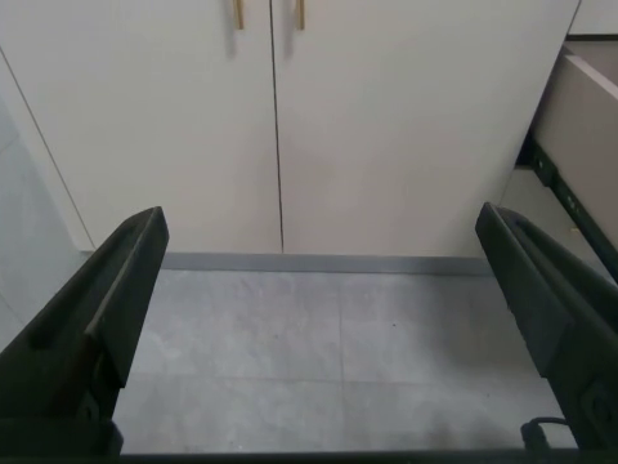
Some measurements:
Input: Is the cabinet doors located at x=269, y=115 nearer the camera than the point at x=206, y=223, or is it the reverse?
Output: cabinet doors located at x=269, y=115
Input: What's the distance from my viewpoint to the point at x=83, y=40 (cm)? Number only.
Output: 55.0
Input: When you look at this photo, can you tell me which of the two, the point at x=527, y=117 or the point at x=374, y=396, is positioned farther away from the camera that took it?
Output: point at x=374, y=396
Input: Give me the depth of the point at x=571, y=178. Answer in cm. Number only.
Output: 57.1
